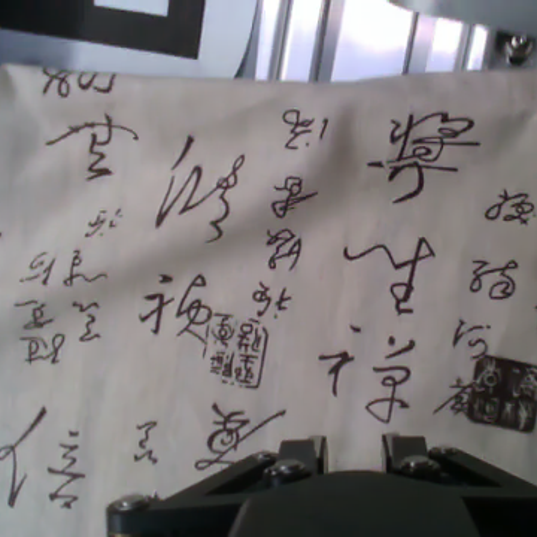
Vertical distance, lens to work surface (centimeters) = 29
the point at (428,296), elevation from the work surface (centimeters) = 0
